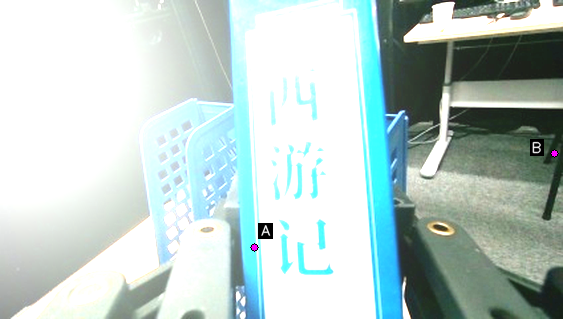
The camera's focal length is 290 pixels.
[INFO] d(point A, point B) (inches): 80
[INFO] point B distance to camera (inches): 59
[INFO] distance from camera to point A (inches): 3
